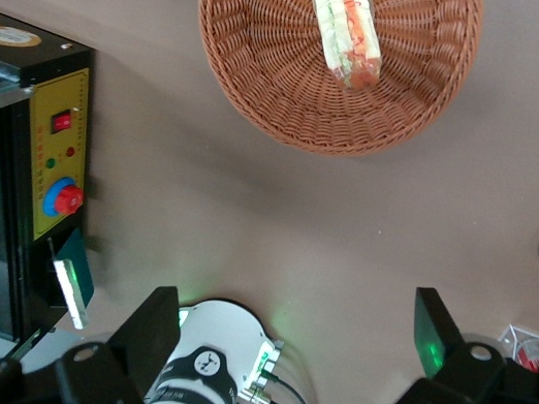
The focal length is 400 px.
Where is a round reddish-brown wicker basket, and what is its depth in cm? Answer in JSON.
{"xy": [256, 66], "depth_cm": 49.1}
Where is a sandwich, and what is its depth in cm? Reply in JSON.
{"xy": [347, 14], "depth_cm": 36.3}
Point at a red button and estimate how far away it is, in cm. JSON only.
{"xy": [62, 122], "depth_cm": 50.5}
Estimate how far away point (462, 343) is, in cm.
11.3
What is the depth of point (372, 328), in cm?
66.9
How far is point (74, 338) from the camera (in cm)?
80.2
